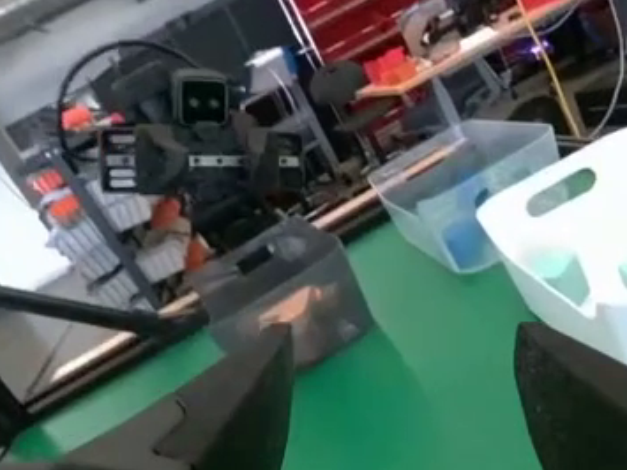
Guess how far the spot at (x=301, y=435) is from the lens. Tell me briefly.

The spot at (x=301, y=435) sits 420mm from the camera.

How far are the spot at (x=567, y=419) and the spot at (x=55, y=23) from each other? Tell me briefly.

The Euclidean distance from the spot at (x=567, y=419) to the spot at (x=55, y=23) measures 5035mm.

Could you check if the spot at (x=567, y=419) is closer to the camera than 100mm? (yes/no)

yes

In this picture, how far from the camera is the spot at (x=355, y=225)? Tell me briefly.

From where the picture was taken, the spot at (x=355, y=225) is about 739mm away.

